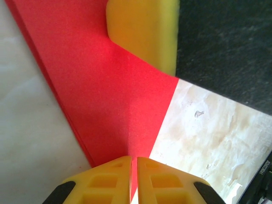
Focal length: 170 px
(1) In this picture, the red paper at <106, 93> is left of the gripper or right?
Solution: Relative to the end effector, the red paper at <106, 93> falls on the left.
